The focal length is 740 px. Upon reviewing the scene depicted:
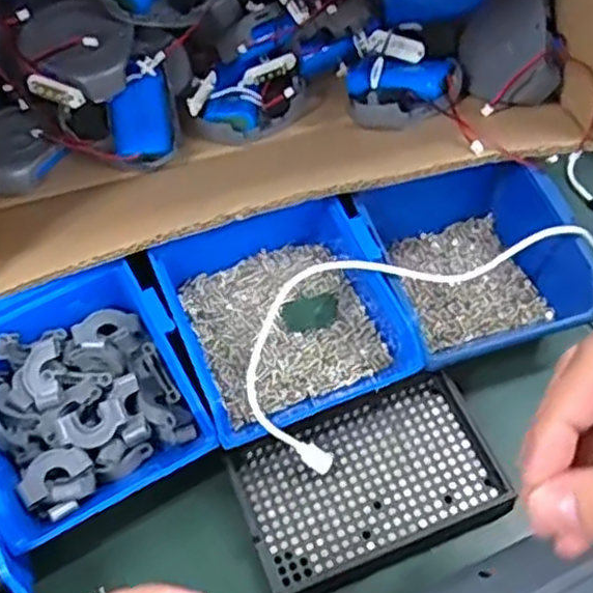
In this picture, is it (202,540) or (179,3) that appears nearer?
(202,540)

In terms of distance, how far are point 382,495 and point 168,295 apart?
16.0 cm

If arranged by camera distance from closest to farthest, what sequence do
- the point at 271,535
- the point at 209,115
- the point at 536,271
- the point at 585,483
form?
the point at 585,483
the point at 271,535
the point at 536,271
the point at 209,115

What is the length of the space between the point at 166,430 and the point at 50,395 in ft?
0.236

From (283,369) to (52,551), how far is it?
0.542ft

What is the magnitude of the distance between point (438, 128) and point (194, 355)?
0.733 feet

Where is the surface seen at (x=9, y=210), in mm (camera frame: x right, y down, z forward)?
(-196, -58, 508)

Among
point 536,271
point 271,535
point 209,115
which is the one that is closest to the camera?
point 271,535

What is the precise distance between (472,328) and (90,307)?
23.2 cm

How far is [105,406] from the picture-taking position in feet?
1.345

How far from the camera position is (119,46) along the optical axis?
0.491 meters

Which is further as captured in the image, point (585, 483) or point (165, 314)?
point (165, 314)

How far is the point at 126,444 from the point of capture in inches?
16.13

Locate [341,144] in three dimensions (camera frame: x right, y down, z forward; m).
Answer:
(0.031, -0.103, 0.509)

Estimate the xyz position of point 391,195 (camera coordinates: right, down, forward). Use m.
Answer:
(0.064, -0.068, 0.501)

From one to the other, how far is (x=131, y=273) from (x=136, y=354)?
0.049 m

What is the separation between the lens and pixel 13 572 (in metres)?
0.347

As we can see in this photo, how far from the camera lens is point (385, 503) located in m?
0.395

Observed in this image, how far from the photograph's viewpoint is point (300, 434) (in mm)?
415

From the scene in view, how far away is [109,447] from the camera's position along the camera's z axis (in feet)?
1.336

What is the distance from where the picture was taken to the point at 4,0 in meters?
0.518

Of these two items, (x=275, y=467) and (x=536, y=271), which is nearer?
(x=275, y=467)

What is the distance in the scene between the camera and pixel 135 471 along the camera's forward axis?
41.7 cm
